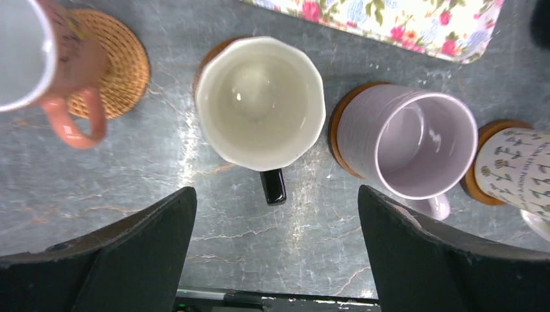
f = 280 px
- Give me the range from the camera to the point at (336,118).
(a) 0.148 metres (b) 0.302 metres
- (b) 0.302 metres
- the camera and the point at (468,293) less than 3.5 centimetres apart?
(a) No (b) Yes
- (a) No
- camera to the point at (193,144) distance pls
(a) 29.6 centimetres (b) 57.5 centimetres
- (a) 29.6 centimetres
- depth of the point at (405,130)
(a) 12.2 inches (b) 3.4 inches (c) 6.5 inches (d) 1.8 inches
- (a) 12.2 inches
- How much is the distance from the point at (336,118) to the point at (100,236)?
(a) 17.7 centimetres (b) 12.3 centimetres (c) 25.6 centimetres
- (c) 25.6 centimetres
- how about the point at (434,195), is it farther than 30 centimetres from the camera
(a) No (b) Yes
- (a) No
